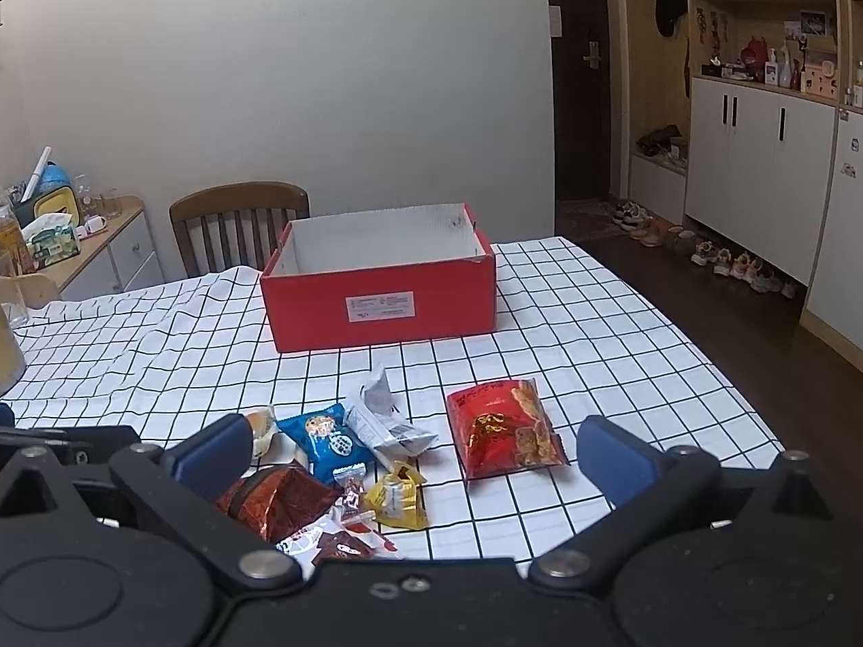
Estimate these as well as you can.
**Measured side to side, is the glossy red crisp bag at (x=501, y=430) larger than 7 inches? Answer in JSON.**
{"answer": false}

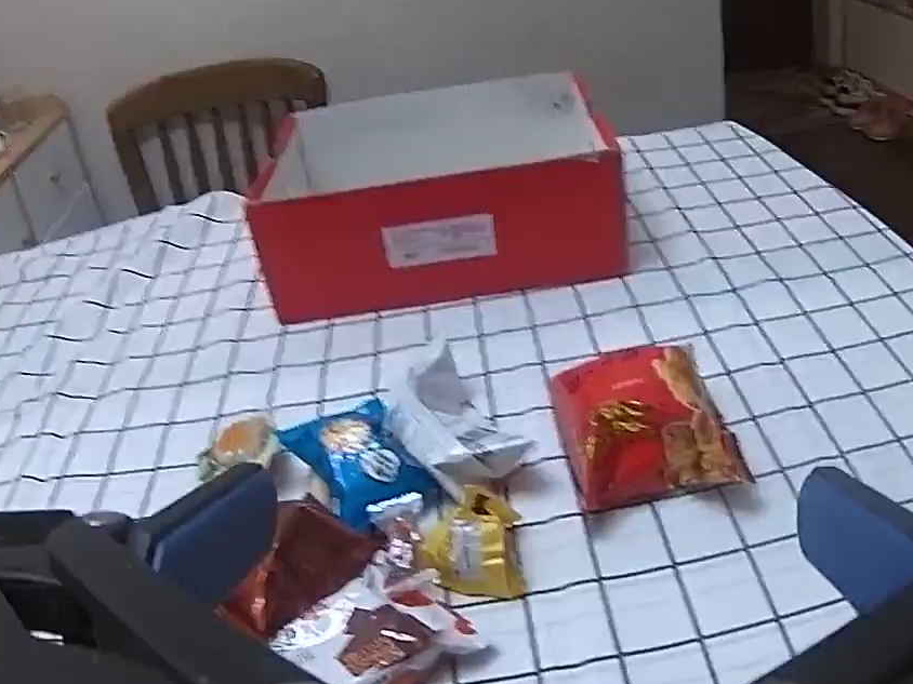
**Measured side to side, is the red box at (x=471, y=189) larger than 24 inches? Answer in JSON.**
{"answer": false}

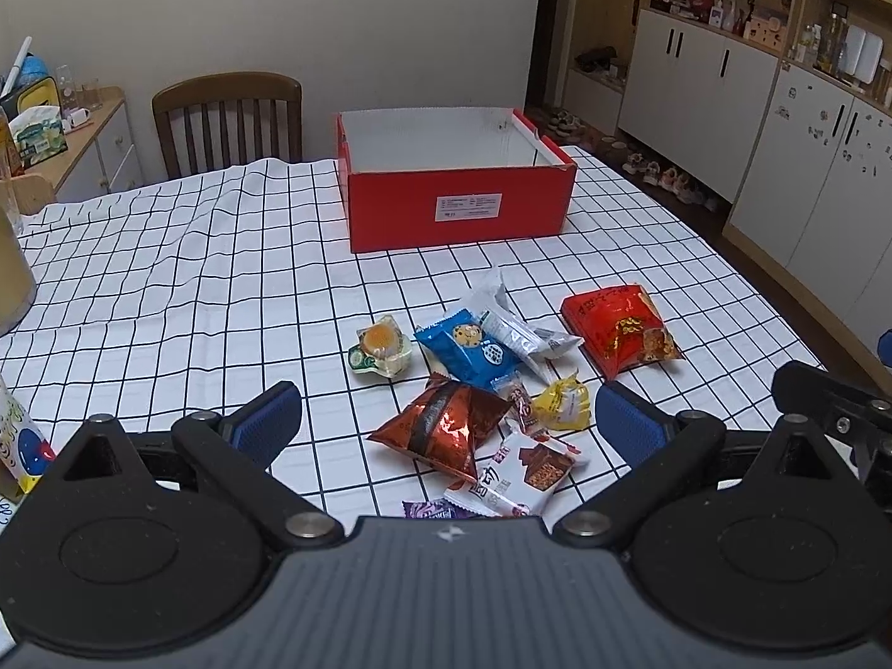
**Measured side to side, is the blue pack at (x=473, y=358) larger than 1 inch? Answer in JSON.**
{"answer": true}

